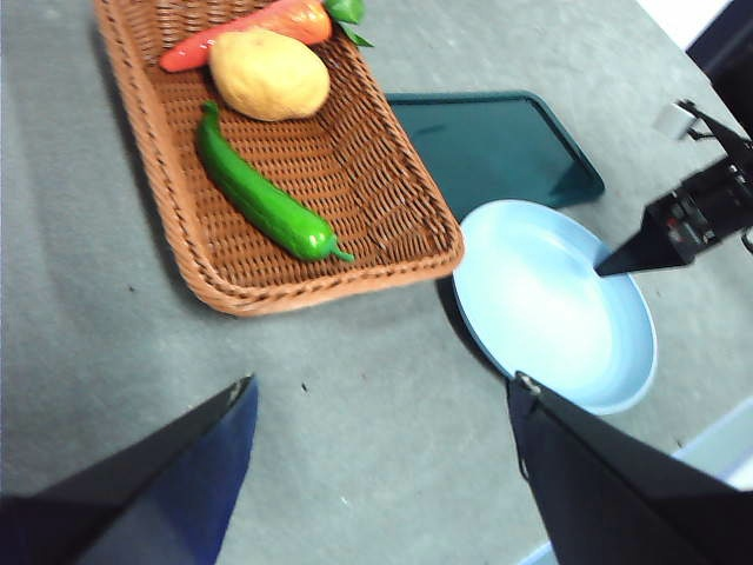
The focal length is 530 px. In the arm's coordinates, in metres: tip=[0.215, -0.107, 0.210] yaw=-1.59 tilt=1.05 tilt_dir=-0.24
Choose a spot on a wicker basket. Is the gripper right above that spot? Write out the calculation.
Wicker basket: at (406, 190)
Going straight down, the gripper lands at: (252, 551)
Error right in the picture ≈ 0.072 m
Error up in the picture ≈ 0.248 m
Picture right, in the arm's axes = (cos(yaw), sin(yaw)) = (cos(-1.59), sin(-1.59)) = (-0.019, -1.000)
Picture up, in the arm's axes = (-sin(yaw), cos(yaw)) = (1.000, -0.019)
Move = error right × picture right + error up × picture up = 0.072 × (-0.019, -1.000) + 0.248 × (1.000, -0.019) = (0.247, -0.077) m
New position = tip + move = (0.215, -0.107) + (0.247, -0.077) = (0.462, -0.184) m
Distance to move = √(0.247² + (-0.077)²) = 0.259 m
Lined up (within 0.02 m)? 0.259 ≥ 0.02, so no
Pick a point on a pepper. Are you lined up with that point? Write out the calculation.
Pepper: at (261, 200)
Going straight down, the gripper lands at: (252, 551)
Error right in the picture ≈ -0.032 m
Error up in the picture ≈ 0.202 m
Picture right, in the arm's axes = (cos(yaw), sin(yaw)) = (cos(-1.59), sin(-1.59)) = (-0.019, -1.000)
Picture up, in the arm's axes = (-sin(yaw), cos(yaw)) = (1.000, -0.019)
Move = error right × picture right + error up × picture up = -0.032 × (-0.019, -1.000) + 0.202 × (1.000, -0.019) = (0.203, 0.028) m
New position = tip + move = (0.215, -0.107) + (0.203, 0.028) = (0.418, -0.079) m
Distance to move = √(0.203² + 0.028²) = 0.205 m
Lined up (within 0.02 m)? 0.205 ≥ 0.02, so no
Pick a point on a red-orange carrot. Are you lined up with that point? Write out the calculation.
Red-orange carrot: at (291, 20)
Going straight down, the gripper lands at: (252, 551)
Error right in the picture ≈ -0.038 m (as if seen from straight overhead; perspective puts the point's pixel right of the landing spot)
Error up in the picture ≈ 0.362 m
Picture right, in the arm's axes = (cos(yaw), sin(yaw)) = (cos(-1.59), sin(-1.59)) = (-0.019, -1.000)
Picture up, in the arm's axes = (-sin(yaw), cos(yaw)) = (1.000, -0.019)
Move = error right × picture right + error up × picture up = -0.038 × (-0.019, -1.000) + 0.362 × (1.000, -0.019) = (0.363, 0.031) m
New position = tip + move = (0.215, -0.107) + (0.363, 0.031) = (0.578, -0.076) m
Distance to move = √(0.363² + 0.031²) = 0.364 m
Lined up (within 0.02 m)? 0.364 ≥ 0.02, so no
